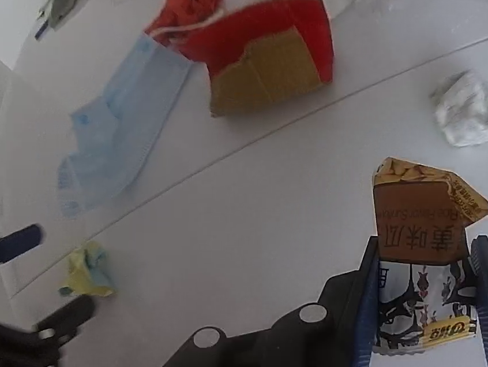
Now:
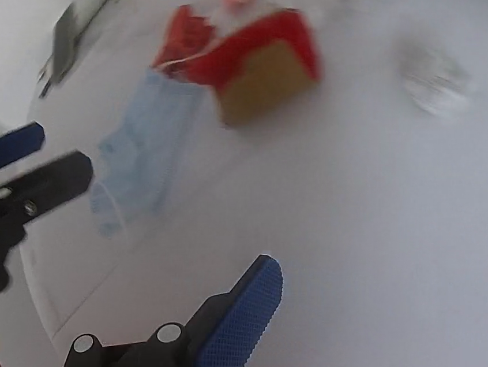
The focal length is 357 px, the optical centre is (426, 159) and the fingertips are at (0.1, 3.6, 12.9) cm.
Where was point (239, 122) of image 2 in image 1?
[231, 111]
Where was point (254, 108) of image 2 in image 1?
[250, 99]
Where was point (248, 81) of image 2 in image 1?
[248, 67]
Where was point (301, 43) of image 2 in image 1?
[315, 34]
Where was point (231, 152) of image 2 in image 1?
[217, 143]
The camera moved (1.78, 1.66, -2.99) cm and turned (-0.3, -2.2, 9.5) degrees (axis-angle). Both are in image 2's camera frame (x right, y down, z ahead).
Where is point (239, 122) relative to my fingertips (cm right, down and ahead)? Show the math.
Match in image 1: (231, 111)
Lens distortion: too large to triangulate
Depth by eye ≈ 22.2 cm
Right of the camera ≈ -12.9 cm
Down from the camera ≈ -2.6 cm
Offset = (right, down, depth) − fingertips = (-12.9, -2.6, 22.2) − (0.1, 3.6, 12.9) = (-13.0, -6.2, 9.3) cm
Between the fingers? no
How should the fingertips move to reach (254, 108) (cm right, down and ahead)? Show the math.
Match in image 1: (250, 99)
Lens distortion: too large to triangulate
Depth by eye ≈ 21.6 cm
Right of the camera ≈ -11.4 cm
Down from the camera ≈ -3.4 cm
Offset = (right, down, depth) − fingertips = (-11.4, -3.4, 21.6) − (0.1, 3.6, 12.9) = (-11.5, -7.0, 8.7) cm
Between the fingers? no
